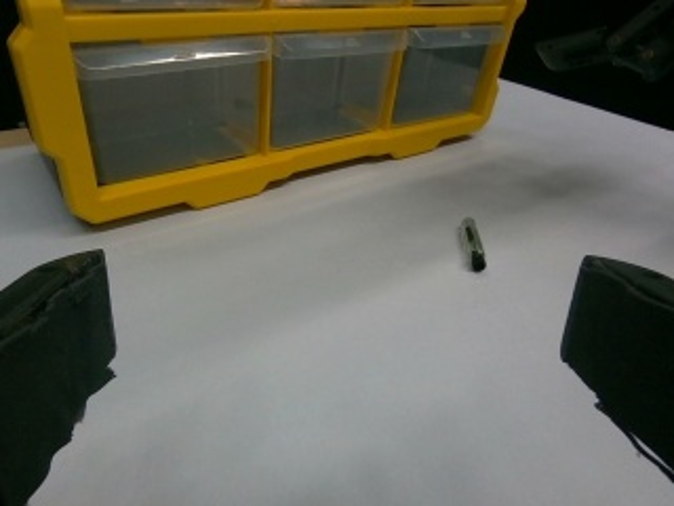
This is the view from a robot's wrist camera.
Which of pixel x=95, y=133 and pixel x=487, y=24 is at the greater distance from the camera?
pixel x=487, y=24
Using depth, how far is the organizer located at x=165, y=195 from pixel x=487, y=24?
roughly 0.314 m
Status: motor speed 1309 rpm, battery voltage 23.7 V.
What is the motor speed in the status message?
1309 rpm.
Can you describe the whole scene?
A storage unit with see-through drawers stands at the back of a white surface. A small, thin cylindrical object with a dark end lies in front of it, towards the right. Two dark gripper fingers reach in from the left and right edges.
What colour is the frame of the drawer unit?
Yellow.
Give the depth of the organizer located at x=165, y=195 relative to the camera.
roughly 0.285 m
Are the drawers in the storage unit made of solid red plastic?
No, they are clear plastic.
